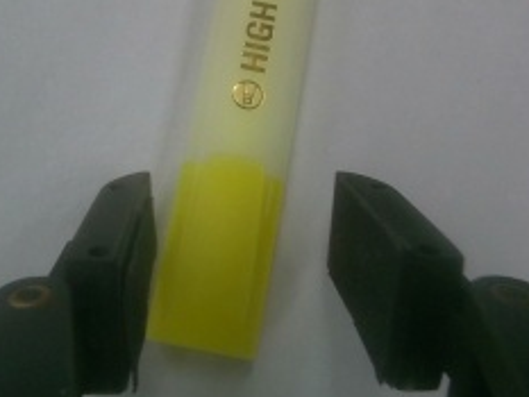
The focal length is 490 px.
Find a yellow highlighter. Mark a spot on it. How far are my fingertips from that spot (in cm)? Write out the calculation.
Where the fingertips would meet: at (237, 214), depth ≈ 11.4 cm
Yellow highlighter: at (248, 123), depth ≈ 12.2 cm
Ahead = object depth − fingertip depth = 12.2 − 11.4 = 0.8 cm
Right of the fingertips ≈ 0.3 cm
Down from the fingertips ≈ -2.2 cm
Distance = √(ahead² + right² + down²) = √(0.8² + 0.3² + (-2.2)²) = 2.4 cm
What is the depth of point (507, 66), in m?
0.142
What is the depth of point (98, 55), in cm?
13.3
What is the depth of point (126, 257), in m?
0.075
